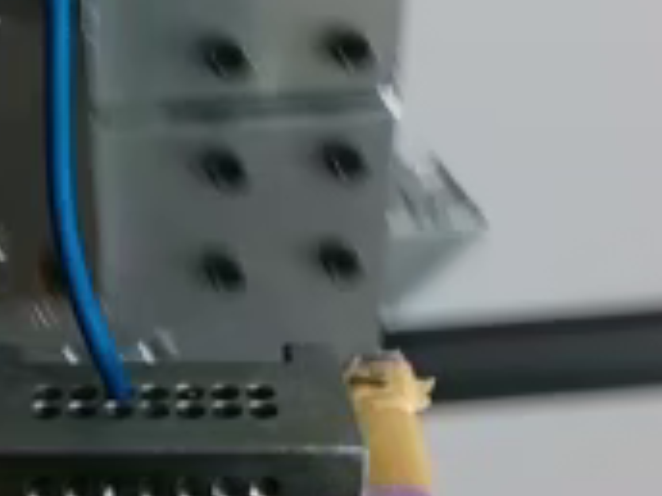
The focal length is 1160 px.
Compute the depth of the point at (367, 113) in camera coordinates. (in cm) ~28.4 cm
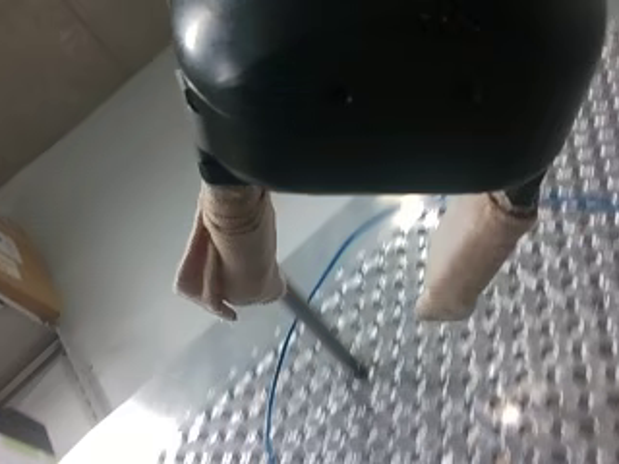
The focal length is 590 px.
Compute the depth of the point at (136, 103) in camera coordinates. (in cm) ~223.1 cm
